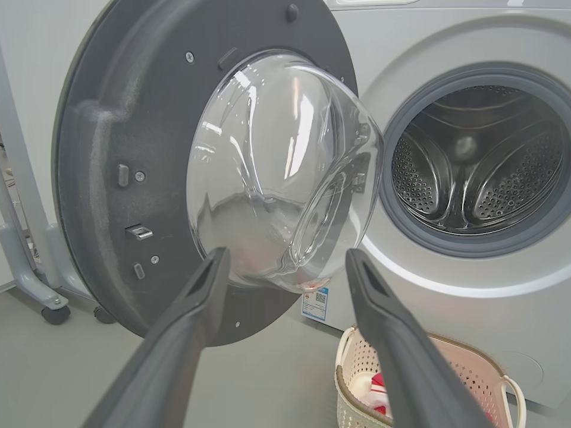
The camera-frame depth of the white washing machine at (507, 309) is 515 millimeters.
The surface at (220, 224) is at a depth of 244 millimeters.
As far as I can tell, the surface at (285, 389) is 507 millimeters from the camera.
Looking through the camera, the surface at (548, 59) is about 389 millimeters away.
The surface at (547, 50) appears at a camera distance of 384 millimeters.
